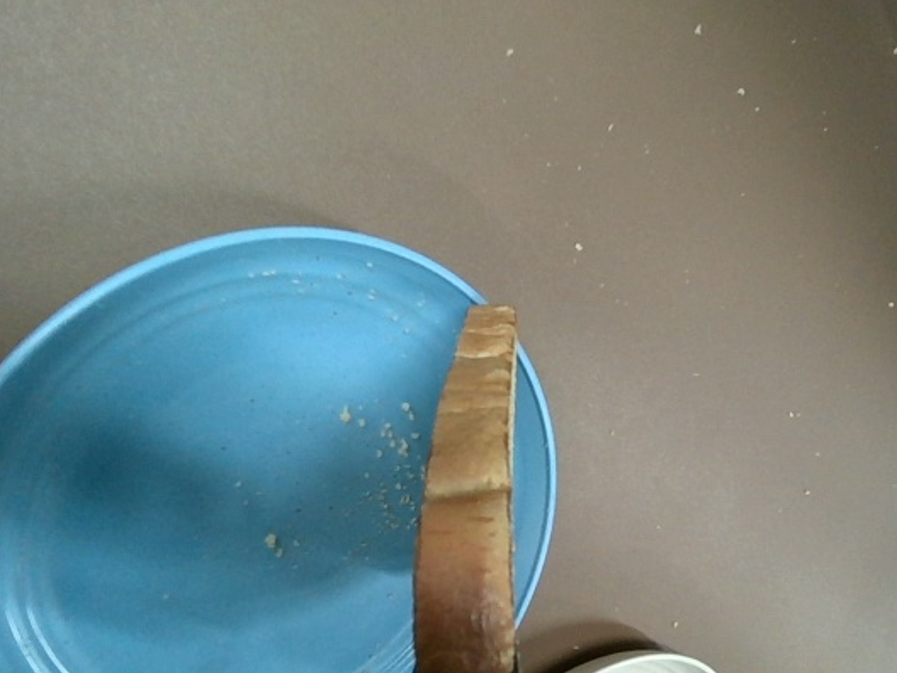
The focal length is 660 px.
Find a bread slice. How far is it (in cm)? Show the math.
Location: (466, 525)
Endpoints: (424, 508), (510, 509)
Size in pixels = √((510 - 424)² + (509 - 508)²) = 86 px
Physical size ≈ 1.6 cm
Depth = focal length × physical size / size in pixels = 660 × 1.6 / 86 = 12.3 cm
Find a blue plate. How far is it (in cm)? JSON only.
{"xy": [194, 458], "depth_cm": 21.3}
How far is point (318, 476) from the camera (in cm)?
23.6
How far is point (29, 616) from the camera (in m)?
0.200
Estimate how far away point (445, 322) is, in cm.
22.8
